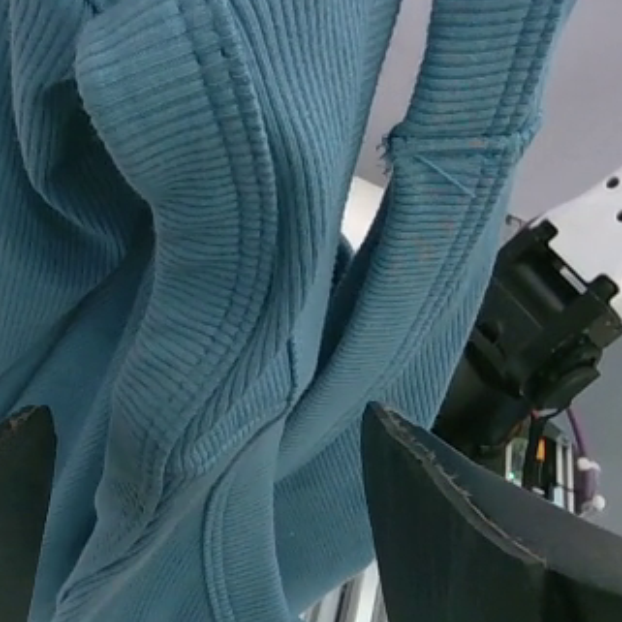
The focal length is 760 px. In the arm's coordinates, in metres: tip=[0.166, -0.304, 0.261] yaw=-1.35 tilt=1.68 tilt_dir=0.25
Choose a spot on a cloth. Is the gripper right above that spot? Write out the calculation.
Cloth: at (186, 18)
Going straight down, the gripper lands at: (204, 426)
Gap right in the picture ~ -0.022 m
Gap up in the picture ~ 0.006 m
Picture right, in the arm's axes = (cos(yaw), sin(yaw)) = (cos(-1.35), sin(-1.35)) = (0.219, -0.976)
Picture up, in the arm's axes = (-sin(yaw), cos(yaw)) = (0.976, 0.219)
Move = gap right * picture right + gap up * picture up = -0.022 * (0.219, -0.976) + 0.006 * (0.976, 0.219) = (0.001, 0.023) m
Target = tip + move = (0.166, -0.304) + (0.001, 0.023) = (0.167, -0.281) m
Distance to move = sqrt(0.001**2 + 0.023**2) = 0.023 m
Lined up (within 0.02 m)? 0.023 >= 0.02, so no
